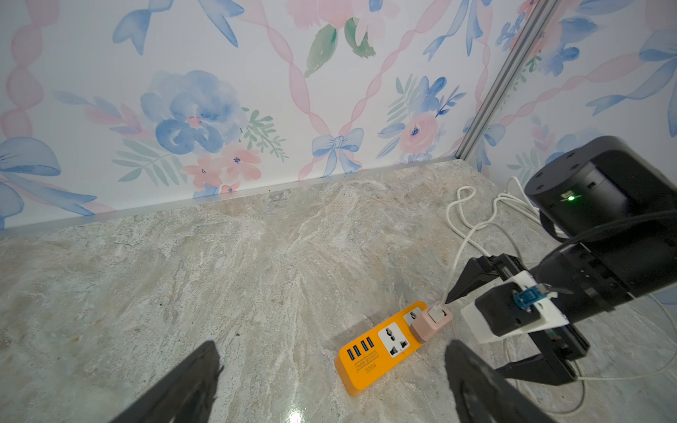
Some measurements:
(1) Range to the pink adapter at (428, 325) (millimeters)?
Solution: 301 millimeters.
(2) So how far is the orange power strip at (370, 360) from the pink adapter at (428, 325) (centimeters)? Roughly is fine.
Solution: 9 centimeters.
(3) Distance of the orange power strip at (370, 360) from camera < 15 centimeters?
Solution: No.
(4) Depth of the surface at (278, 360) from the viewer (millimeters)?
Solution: 312 millimeters.
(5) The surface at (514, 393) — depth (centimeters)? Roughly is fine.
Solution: 7 centimeters.
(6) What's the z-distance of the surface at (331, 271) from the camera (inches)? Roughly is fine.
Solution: 17 inches.
